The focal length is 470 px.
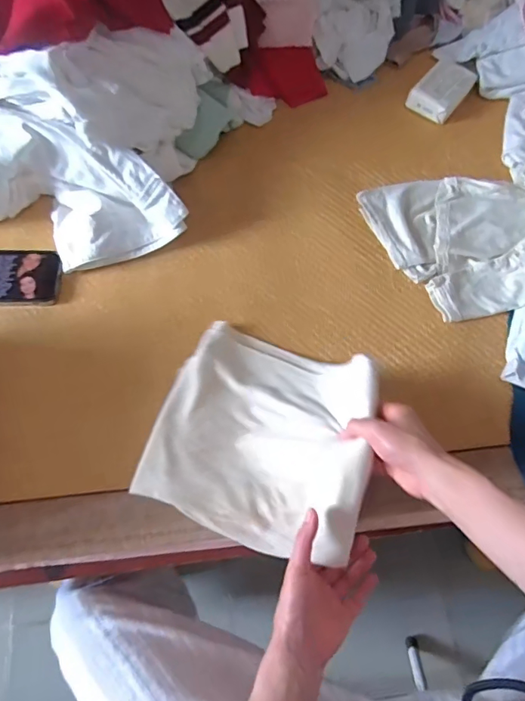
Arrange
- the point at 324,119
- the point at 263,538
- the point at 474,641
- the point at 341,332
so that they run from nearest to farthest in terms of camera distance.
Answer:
the point at 263,538 → the point at 341,332 → the point at 324,119 → the point at 474,641

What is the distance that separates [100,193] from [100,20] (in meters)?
0.19

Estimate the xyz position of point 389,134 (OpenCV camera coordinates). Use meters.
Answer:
(0.190, -0.321, 0.704)

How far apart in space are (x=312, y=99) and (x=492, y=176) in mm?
292

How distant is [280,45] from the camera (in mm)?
702

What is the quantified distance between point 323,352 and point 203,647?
34.0 cm

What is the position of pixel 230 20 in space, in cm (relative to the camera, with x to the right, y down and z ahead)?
(-4.2, -44.1, 63.4)

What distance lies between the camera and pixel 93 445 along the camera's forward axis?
525 millimetres

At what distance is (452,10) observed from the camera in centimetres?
77.1

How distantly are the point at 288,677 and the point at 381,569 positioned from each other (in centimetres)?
59.5

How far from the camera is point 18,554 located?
0.48 m

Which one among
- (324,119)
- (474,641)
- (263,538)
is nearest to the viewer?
(263,538)

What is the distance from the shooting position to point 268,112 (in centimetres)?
70.3

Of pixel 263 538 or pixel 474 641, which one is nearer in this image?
pixel 263 538

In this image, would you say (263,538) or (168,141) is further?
(168,141)

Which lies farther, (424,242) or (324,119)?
(324,119)

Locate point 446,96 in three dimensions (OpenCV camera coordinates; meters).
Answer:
(0.273, -0.376, 0.699)

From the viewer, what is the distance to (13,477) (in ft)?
1.67

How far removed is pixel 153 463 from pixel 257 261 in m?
0.29

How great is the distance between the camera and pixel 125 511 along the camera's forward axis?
1.649 ft

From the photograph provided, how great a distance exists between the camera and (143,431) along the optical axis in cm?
53.1

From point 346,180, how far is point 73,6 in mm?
384

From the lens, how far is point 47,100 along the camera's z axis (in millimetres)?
555
